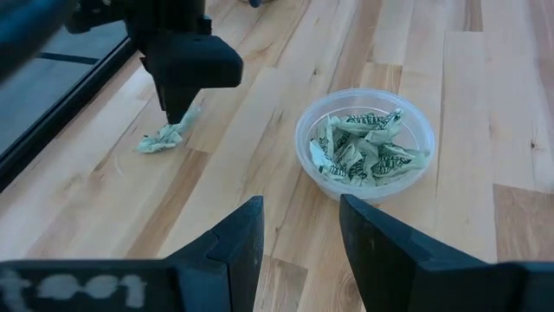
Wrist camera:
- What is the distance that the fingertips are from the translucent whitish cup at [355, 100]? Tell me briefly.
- The distance from the fingertips to the translucent whitish cup at [355, 100] is 6.7 in.
